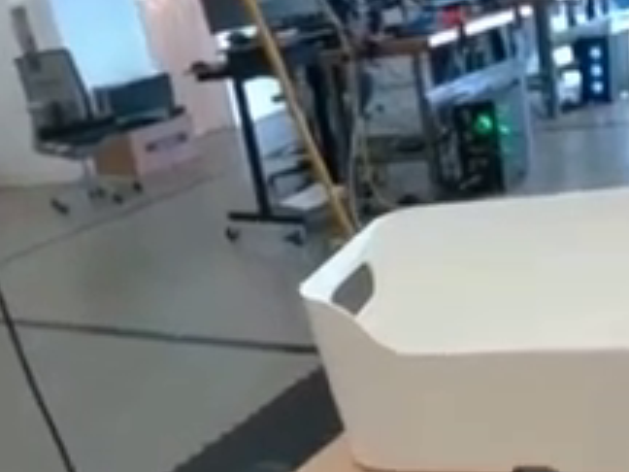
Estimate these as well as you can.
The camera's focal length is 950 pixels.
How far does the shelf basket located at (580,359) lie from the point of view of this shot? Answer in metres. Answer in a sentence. The distance between the lens and the shelf basket located at (580,359) is 0.35 meters.
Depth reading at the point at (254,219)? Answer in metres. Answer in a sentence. The image puts the point at (254,219) at a depth of 4.85 meters.
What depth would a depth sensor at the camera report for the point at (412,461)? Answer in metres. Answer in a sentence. The camera is separated from the point at (412,461) by 0.39 meters.
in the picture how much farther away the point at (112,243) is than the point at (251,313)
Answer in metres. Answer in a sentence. The depth of the point at (112,243) exceeds that of the point at (251,313) by 1.41 meters.
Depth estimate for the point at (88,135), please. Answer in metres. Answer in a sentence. The camera sees the point at (88,135) at a depth of 5.78 meters.
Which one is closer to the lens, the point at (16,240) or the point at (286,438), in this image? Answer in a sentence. The nearer to the camera, of the point at (16,240) and the point at (286,438), is the point at (286,438).
